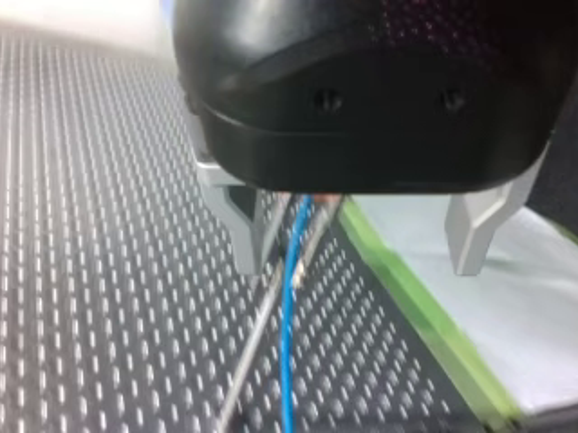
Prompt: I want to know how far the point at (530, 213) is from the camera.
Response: Around 0.847 m.

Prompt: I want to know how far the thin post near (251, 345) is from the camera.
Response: Around 0.298 m.

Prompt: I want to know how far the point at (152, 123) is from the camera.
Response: Around 0.645 m.

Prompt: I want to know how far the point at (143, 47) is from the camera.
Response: Around 0.854 m.

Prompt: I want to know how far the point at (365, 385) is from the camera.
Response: Around 0.393 m.

